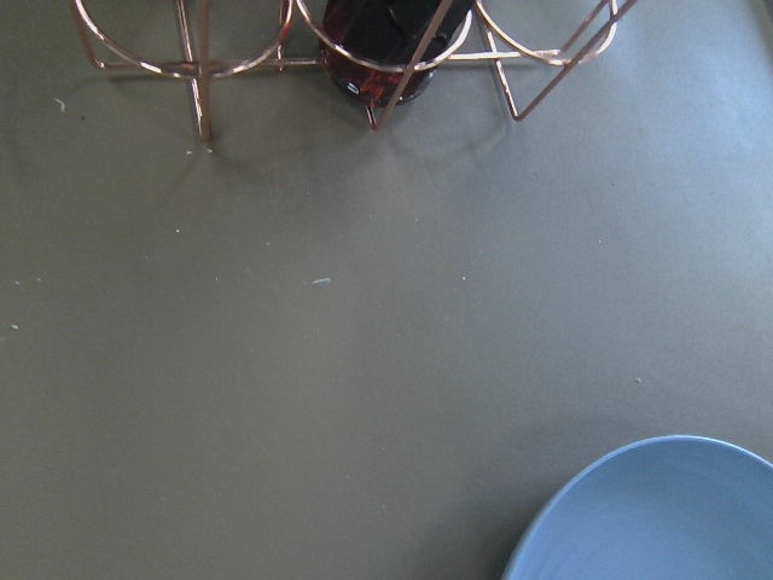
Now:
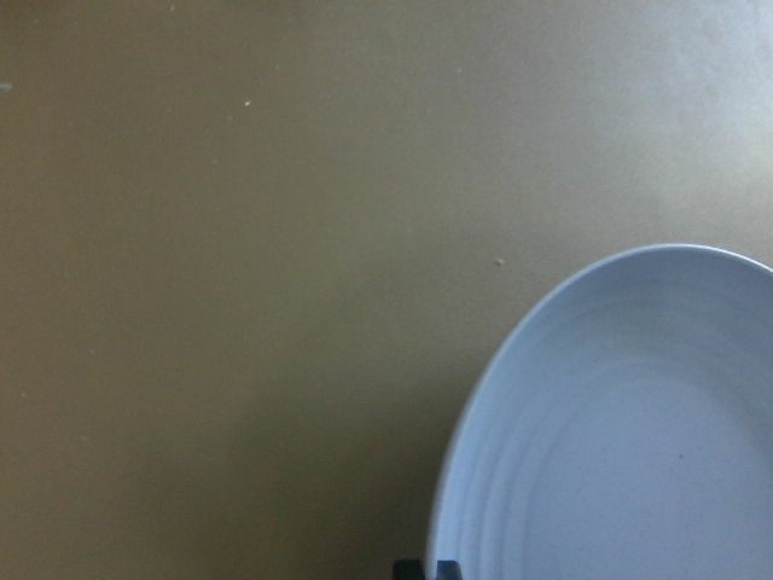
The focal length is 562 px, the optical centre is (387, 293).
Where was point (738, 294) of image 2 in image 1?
out of view
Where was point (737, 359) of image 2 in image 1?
out of view
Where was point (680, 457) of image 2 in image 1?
out of view
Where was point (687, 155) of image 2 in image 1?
out of view
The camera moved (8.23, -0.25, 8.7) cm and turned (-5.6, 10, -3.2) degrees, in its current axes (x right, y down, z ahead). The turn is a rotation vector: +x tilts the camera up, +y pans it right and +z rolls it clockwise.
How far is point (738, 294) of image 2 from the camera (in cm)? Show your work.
Match in image 1: out of view, so can't triangulate
Estimated depth ≈ 22.3 cm
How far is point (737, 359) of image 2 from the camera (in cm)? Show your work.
Match in image 1: out of view, so can't triangulate
Estimated depth ≈ 22.9 cm
